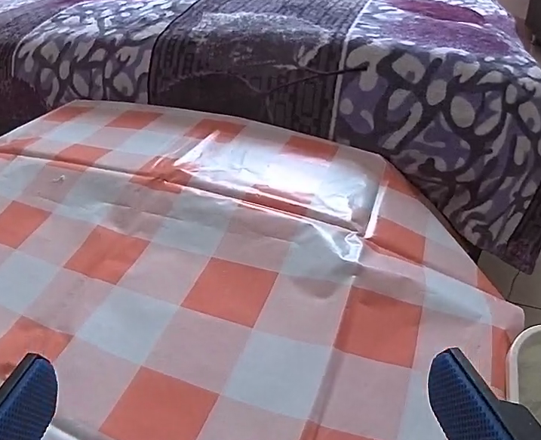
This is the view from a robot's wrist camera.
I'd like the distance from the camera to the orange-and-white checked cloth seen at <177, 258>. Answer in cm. It's 36.8 cm away.
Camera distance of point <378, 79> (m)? It's 0.533 m away.
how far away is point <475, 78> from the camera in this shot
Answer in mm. Point <475, 78> sits about 503 mm away.
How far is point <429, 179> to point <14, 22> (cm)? Roughly 79.6 cm in a straight line.
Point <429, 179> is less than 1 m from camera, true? Yes
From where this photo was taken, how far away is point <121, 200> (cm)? The camera is 41.8 cm from point <121, 200>.
